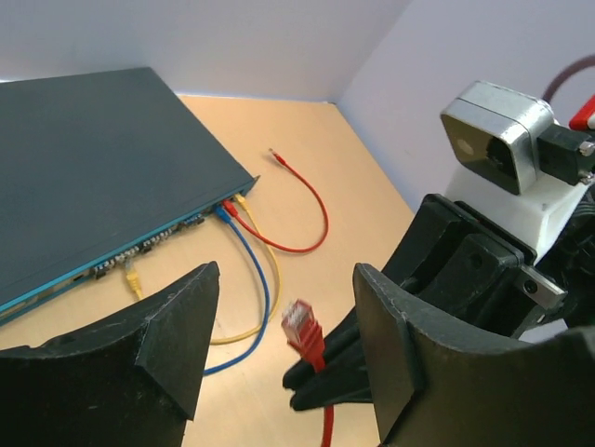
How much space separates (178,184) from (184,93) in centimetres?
28.4

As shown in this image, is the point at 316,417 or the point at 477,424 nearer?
the point at 477,424

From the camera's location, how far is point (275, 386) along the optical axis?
482 millimetres

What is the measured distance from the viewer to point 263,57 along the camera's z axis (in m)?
0.752

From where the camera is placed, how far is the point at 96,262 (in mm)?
411

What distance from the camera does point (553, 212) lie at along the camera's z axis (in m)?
0.163

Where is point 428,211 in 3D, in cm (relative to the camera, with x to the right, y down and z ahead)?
(6.6, -0.9, 18.8)

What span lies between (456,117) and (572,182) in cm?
5.5

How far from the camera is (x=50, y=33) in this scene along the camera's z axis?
509mm

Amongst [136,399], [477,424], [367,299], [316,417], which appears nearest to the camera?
[477,424]

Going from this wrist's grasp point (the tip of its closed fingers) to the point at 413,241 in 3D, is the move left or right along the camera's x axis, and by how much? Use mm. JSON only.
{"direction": "right", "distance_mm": 65}

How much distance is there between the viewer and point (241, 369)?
1.547 ft

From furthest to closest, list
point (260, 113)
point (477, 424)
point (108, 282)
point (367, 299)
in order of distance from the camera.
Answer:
point (260, 113), point (108, 282), point (367, 299), point (477, 424)

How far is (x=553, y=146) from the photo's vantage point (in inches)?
5.72

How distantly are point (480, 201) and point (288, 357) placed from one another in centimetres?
39.8

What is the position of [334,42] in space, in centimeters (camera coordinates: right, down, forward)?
(7.7, -42.3, 82.2)

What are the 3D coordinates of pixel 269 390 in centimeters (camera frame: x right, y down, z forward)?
(-4.1, 21.2, 47.5)

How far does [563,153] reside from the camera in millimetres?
144

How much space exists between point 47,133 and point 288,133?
18.78 inches

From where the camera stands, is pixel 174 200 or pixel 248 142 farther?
pixel 248 142

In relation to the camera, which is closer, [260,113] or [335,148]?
[260,113]

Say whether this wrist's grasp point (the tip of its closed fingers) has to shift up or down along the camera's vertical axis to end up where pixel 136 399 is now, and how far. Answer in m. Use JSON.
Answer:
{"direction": "down", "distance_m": 0.018}

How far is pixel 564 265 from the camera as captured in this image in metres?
0.201

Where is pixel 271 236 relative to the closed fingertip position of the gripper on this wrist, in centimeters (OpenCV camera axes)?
(-4.4, -0.3, 47.8)

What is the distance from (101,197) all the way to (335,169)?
517 mm

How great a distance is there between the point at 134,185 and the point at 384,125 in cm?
66.6

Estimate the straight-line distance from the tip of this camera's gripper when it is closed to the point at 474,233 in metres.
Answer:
0.096
